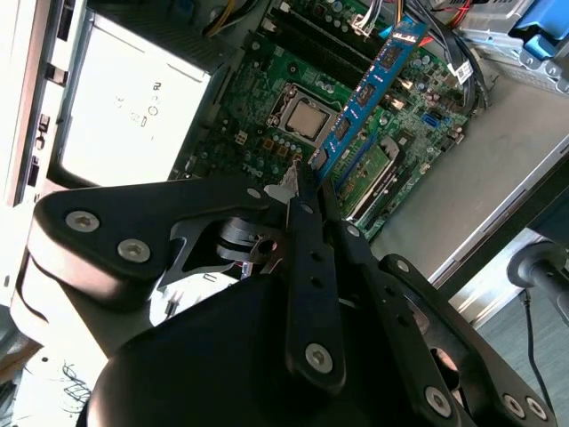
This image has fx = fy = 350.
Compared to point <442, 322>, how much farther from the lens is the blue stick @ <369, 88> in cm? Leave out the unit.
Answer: 5.1
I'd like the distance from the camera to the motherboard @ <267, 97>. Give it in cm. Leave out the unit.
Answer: 37.4
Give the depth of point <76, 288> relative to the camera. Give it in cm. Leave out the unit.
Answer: 7.3
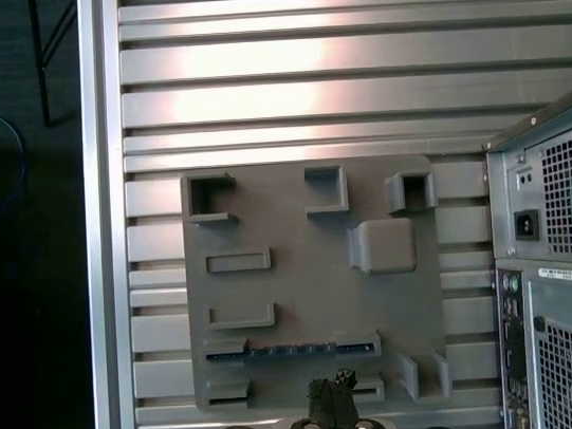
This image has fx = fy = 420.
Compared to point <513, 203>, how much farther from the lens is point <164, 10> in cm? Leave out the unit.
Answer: 5.2
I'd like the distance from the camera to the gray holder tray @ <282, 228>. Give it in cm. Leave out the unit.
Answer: 36.2
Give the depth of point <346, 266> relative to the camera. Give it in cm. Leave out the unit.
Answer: 35.7
